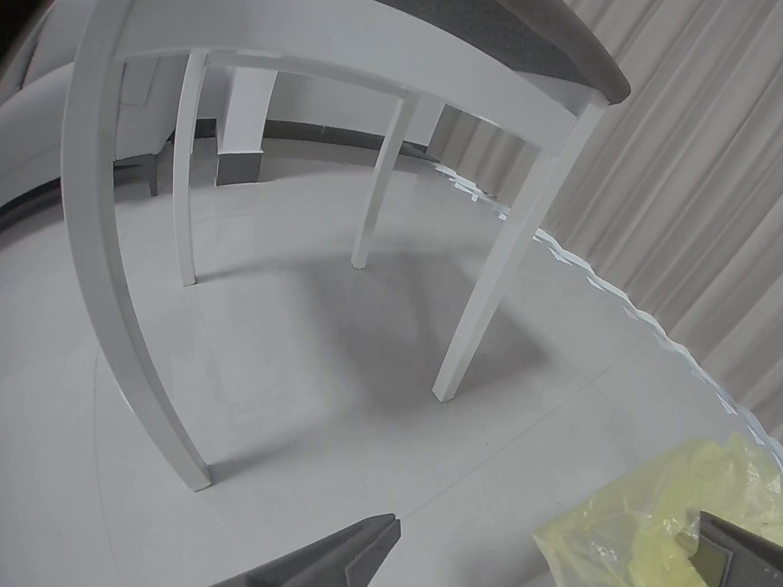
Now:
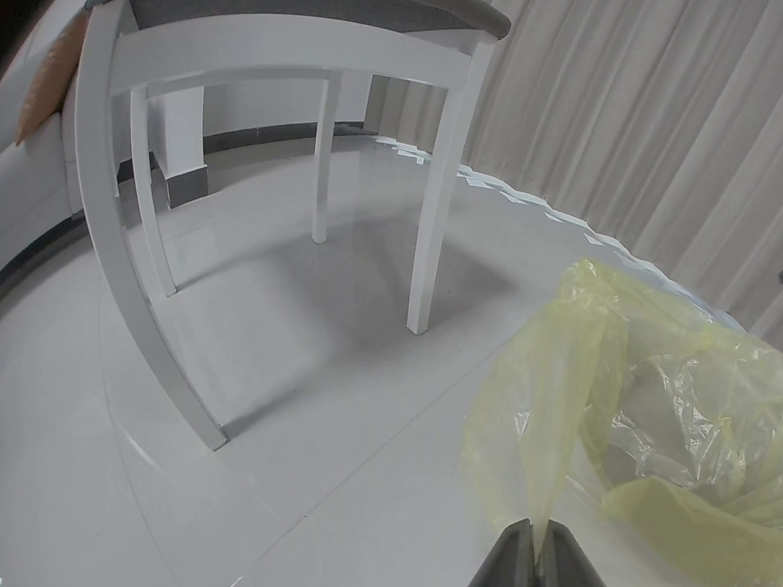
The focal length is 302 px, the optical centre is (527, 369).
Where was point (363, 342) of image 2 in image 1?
[382, 399]
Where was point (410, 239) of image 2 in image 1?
[452, 284]
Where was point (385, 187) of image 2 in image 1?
[435, 220]
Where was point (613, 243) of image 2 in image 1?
[650, 321]
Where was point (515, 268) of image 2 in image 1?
[554, 337]
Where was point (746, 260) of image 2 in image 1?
[781, 361]
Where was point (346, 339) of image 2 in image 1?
[364, 391]
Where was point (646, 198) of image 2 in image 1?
[691, 282]
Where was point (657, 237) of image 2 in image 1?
[696, 323]
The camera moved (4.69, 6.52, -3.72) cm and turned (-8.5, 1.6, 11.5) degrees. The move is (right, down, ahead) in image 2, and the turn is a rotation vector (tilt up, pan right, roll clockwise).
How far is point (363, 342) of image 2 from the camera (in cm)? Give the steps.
Same point in image 1: (382, 399)
Lens distortion: too large to triangulate
Depth by eye ~ 42.6 cm
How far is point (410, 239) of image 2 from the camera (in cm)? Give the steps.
Same point in image 1: (452, 284)
Lens distortion: too large to triangulate
Depth by eye ~ 69.2 cm
